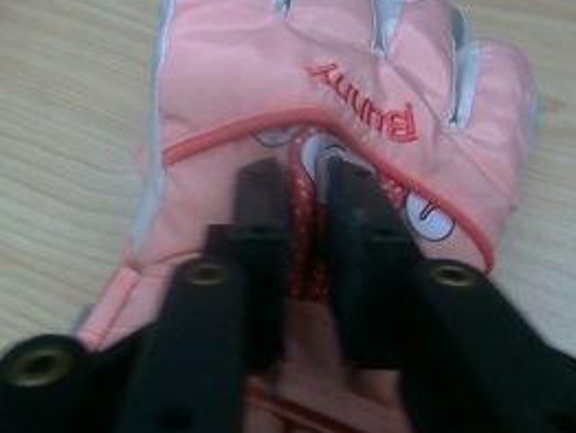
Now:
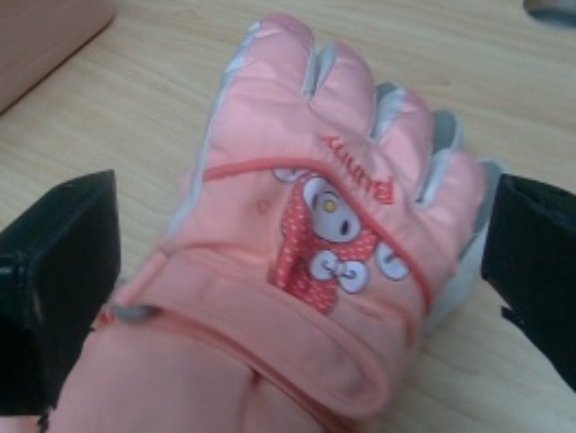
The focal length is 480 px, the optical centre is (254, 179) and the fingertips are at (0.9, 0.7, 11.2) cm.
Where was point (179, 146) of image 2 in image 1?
[124, 88]
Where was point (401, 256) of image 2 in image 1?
[439, 206]
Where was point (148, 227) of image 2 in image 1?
[99, 192]
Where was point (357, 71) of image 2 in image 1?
out of view
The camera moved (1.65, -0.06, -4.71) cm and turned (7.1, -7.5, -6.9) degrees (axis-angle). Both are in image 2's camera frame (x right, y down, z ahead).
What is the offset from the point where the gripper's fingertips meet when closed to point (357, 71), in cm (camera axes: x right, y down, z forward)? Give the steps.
Same point in image 1: out of view, so can't triangulate
Depth ~ 18.7 cm
Right of the camera = (x - centre x) * depth / focal length = (357 - 254) * 18.7 / 480 = 4.0 cm
Down from the camera = (y - centre y) * depth / focal length = (71 - 179) * 18.7 / 480 = -4.2 cm
From the fingertips = (right, down, depth) - fingertips = (4.0, -4.2, 18.7) - (0.9, 0.7, 11.2) = (3.1, -4.9, 7.5) cm
Would the fingertips close on that exact spot? no
